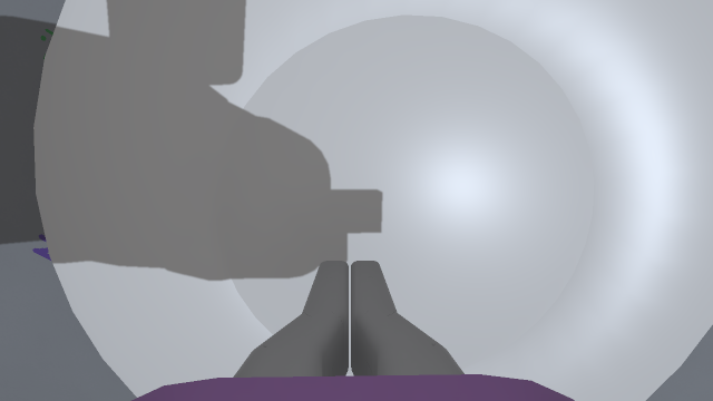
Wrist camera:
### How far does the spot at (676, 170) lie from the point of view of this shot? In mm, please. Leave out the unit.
113

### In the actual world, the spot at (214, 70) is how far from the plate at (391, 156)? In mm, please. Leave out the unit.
66

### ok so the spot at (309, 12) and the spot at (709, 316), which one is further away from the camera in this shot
spot at (709, 316)

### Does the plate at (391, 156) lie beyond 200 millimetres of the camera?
no

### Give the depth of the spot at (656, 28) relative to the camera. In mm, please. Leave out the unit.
101

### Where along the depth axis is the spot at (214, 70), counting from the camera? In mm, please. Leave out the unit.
104

